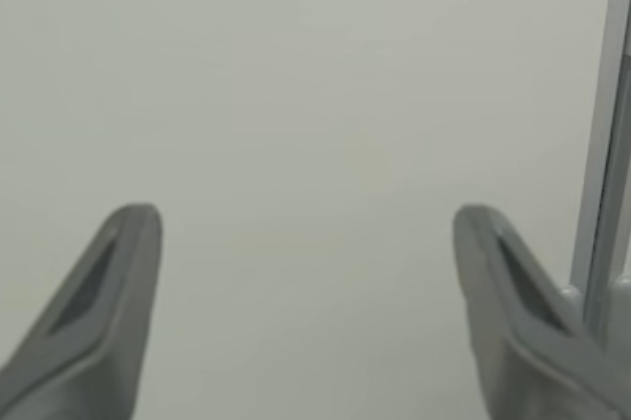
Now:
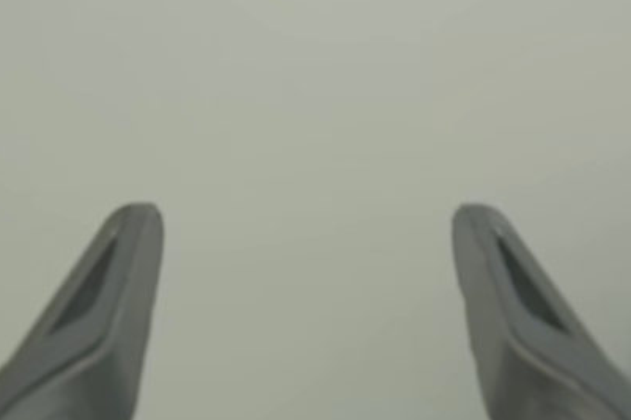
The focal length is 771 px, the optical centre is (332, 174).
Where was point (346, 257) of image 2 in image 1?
[233, 273]
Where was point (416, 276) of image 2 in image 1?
[309, 286]
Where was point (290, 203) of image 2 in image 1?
[165, 222]
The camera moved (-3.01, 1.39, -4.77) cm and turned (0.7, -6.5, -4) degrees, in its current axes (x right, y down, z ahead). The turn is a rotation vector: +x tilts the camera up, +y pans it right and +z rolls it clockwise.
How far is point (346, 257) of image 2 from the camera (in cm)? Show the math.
In image 1: (233, 273)
Lens distortion: small
With the camera's turn undone = (233, 273) rotated by (-0.7, 6.5, 4) degrees = (314, 278)
Shift in x = 314 − 346 = -32 px
Pixels from centre = 314 − 332 = -18 px
Depth = (focal length × move right − pixels from centre × move ahead) ÷ shift = (771 × (-3.01) − (-18) × (-4.77)) ÷ (-32) = (-2320.71 − 85.86) ÷ (-32) = -2406.57 ÷ (-32) = 75.2 cm
